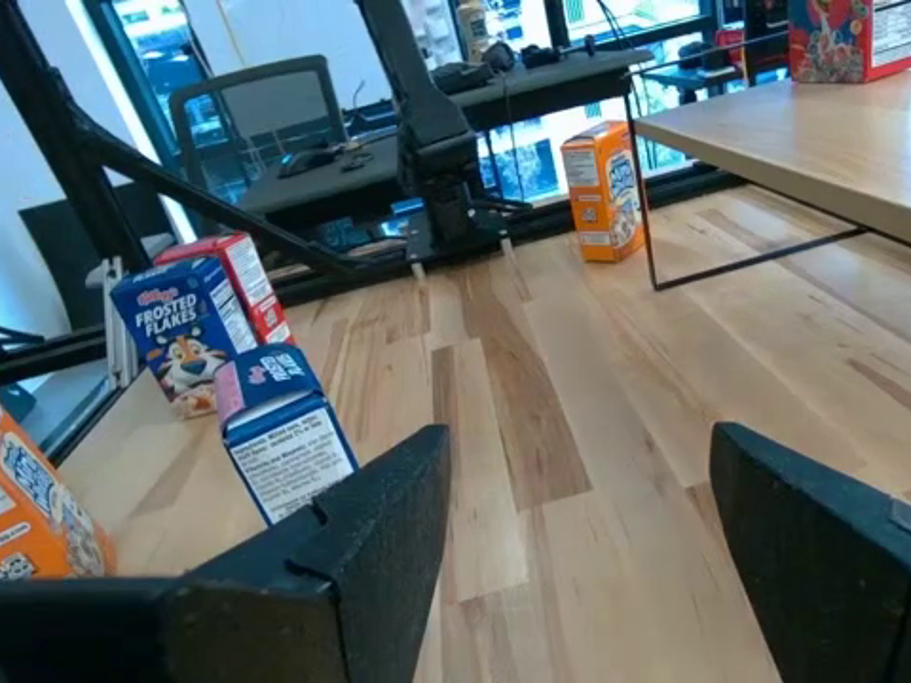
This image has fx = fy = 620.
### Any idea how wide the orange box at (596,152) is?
I'd estimate 6.7 cm.

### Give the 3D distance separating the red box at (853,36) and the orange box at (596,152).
~23.2 cm

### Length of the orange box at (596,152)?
I'd put the orange box at (596,152) at 12.9 cm.

